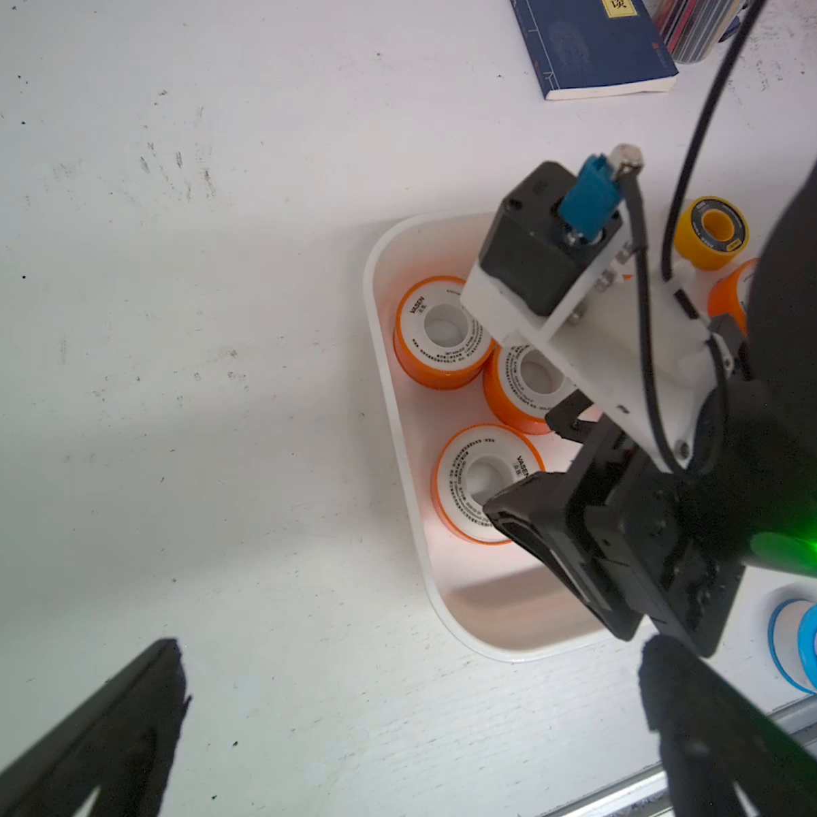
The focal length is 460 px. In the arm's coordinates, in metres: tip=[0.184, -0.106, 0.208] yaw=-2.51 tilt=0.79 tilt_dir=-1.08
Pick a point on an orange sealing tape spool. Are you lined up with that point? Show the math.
Orange sealing tape spool: at (491, 457)
Going straight down, the gripper lands at: (386, 595)
Gap right in the image: about 0.063 m
Gap up in the image: about 0.076 m
Image right, in the arm's axes = (cos(yaw), sin(yaw)) = (cos(-2.51), sin(-2.51)) = (-0.807, -0.590)
Image up, in the arm's axes = (-sin(yaw), cos(yaw)) = (0.590, -0.807)
Move = gap right * image right + gap up * image up = 0.063 * (-0.807, -0.590) + 0.076 * (0.590, -0.807) = (-0.006, -0.099) m
Target = tip + move = (0.184, -0.106) + (-0.006, -0.099) = (0.178, -0.205) m
Distance to move = sqrt((-0.006)^2 + (-0.099)^2) = 0.099 m
Lined up (within 0.02 m)? 0.099 >= 0.02, so no
